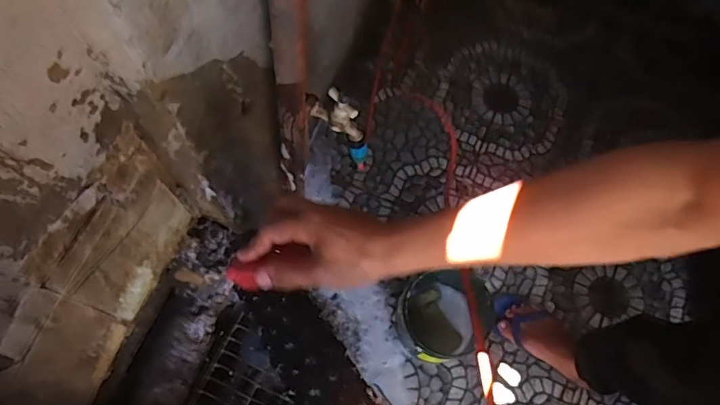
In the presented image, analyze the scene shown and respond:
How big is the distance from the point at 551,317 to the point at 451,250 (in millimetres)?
823

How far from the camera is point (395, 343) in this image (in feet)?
3.709

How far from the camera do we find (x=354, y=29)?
1.322 meters

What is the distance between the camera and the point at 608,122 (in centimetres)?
124.7

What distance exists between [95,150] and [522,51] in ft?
3.826

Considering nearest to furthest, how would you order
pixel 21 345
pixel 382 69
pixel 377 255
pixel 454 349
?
pixel 377 255 → pixel 21 345 → pixel 454 349 → pixel 382 69

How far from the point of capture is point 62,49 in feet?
1.572

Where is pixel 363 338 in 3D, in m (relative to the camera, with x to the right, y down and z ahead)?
(0.008, 0.298, 1.134)

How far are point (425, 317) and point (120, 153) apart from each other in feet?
2.177

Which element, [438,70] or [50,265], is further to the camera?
[438,70]

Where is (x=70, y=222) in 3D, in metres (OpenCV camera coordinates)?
(-0.334, 0.023, 0.598)

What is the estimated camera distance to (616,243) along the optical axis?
1.284ft

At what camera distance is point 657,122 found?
122.0 cm

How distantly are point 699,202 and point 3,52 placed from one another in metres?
0.539

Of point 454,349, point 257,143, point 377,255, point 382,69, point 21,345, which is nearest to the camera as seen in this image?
point 377,255

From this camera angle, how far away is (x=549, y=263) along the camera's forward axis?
0.423 m

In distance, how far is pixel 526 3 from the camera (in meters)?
1.528

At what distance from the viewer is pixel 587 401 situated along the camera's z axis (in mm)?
1100

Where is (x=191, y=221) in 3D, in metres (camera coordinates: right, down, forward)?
(-0.288, 0.033, 0.886)

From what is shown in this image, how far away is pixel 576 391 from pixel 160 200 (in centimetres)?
92.2

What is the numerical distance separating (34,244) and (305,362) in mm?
333

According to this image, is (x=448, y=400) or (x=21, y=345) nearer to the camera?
(x=21, y=345)
